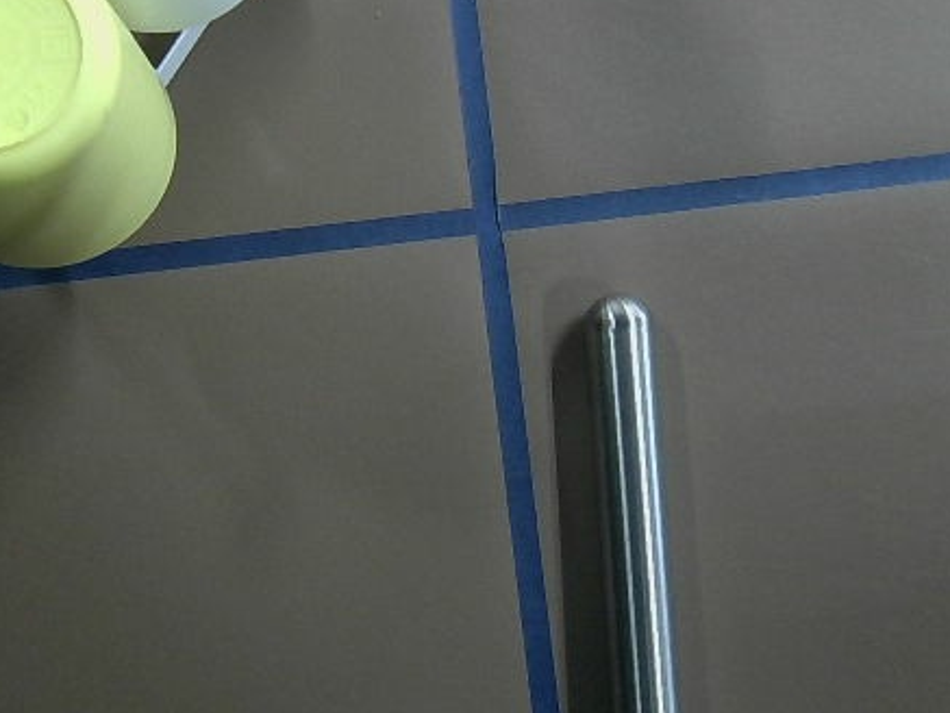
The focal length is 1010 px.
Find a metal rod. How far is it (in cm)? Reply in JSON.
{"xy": [622, 348], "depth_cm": 35.2}
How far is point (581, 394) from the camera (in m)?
0.367
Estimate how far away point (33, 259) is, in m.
0.269
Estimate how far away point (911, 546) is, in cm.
36.7
